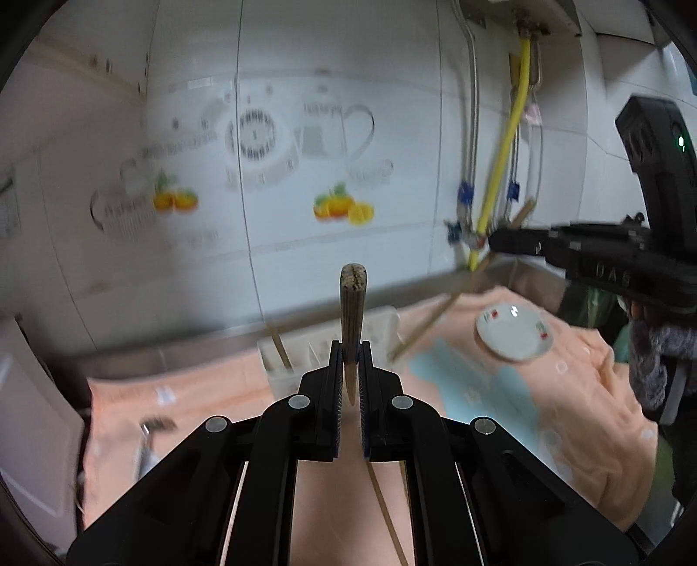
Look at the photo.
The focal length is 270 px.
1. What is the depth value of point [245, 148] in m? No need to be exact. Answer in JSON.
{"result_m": 0.29}
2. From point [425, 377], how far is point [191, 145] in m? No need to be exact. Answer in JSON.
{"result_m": 0.51}
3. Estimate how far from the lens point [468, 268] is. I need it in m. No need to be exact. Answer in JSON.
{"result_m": 0.56}
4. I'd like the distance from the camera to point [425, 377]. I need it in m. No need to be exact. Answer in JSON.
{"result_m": 0.44}
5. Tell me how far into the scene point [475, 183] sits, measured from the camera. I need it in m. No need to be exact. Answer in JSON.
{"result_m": 0.47}
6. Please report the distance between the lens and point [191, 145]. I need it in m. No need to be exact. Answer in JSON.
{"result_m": 0.26}
